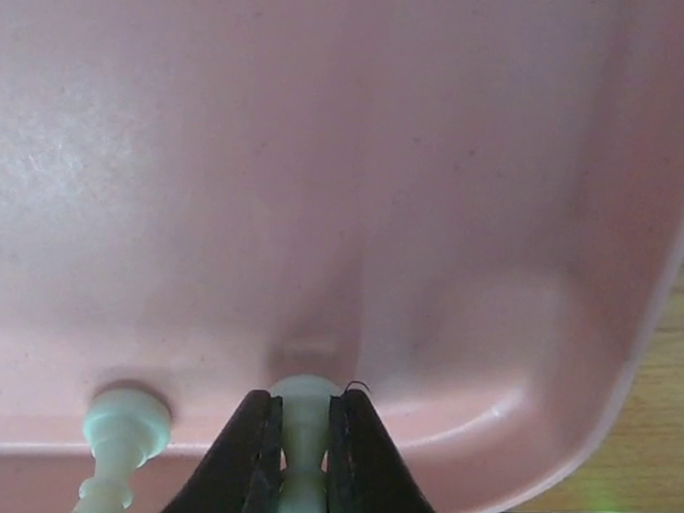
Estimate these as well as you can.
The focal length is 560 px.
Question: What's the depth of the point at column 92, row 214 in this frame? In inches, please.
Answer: ~3.1 in

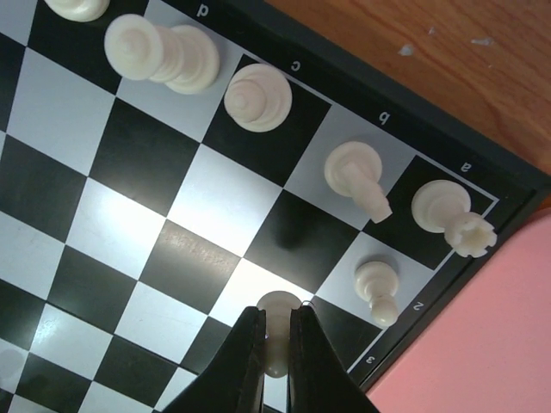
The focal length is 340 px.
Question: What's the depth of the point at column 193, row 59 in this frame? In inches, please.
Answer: ~3.7 in

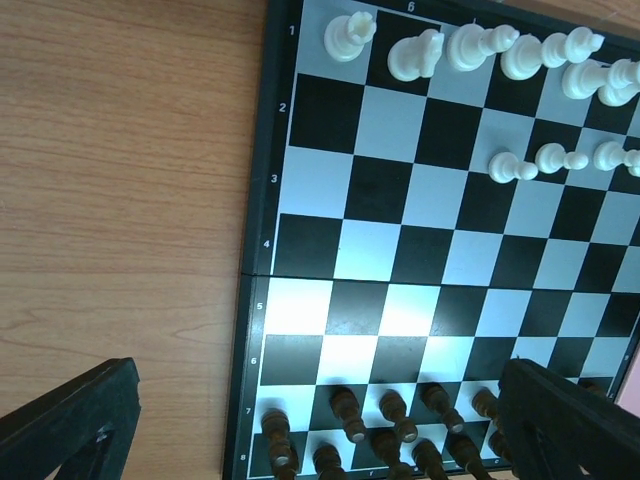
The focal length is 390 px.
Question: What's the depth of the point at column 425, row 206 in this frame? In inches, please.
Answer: ~8.0 in

